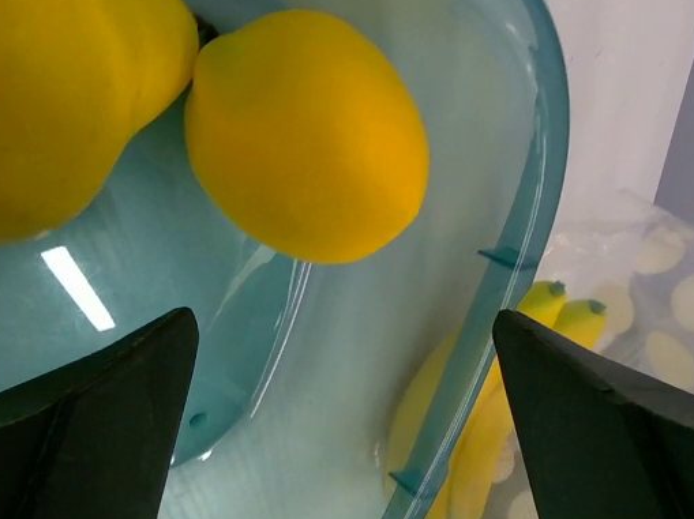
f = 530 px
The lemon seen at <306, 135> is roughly 6.4 centimeters across.
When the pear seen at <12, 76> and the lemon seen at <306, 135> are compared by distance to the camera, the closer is the pear.
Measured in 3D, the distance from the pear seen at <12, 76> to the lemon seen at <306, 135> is 6.7 centimeters.
